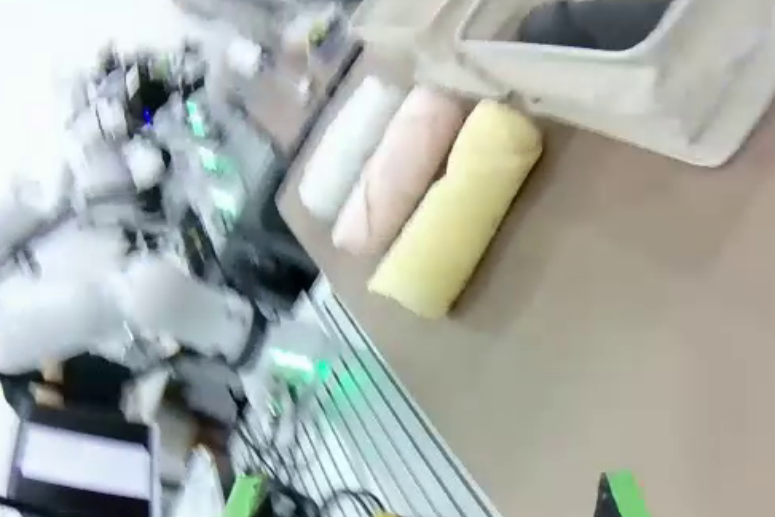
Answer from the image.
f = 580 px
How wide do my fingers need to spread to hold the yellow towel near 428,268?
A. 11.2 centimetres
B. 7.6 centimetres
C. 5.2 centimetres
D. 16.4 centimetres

B

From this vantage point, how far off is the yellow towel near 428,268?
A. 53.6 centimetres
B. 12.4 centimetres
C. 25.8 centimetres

A

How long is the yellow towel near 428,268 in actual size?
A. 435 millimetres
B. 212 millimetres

B

